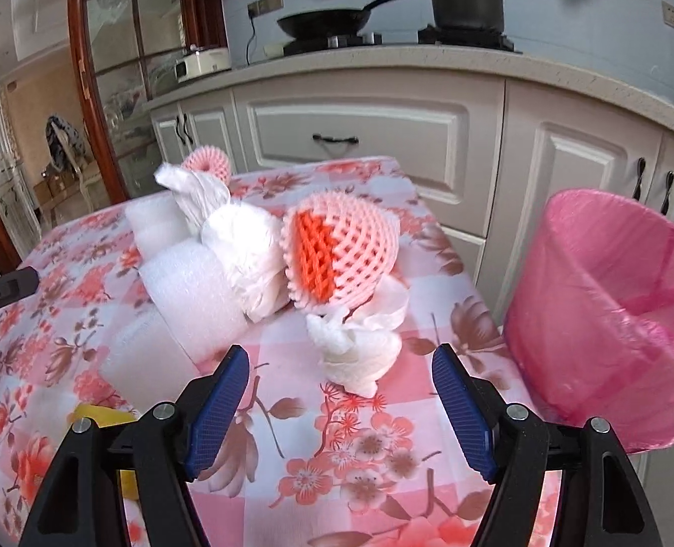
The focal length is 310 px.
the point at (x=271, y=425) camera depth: 16.6 cm
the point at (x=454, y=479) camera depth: 12.9 cm
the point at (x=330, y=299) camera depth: 19.1 cm
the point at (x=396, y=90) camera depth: 50.1 cm
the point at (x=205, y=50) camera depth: 107.2 cm
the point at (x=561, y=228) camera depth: 23.1 cm
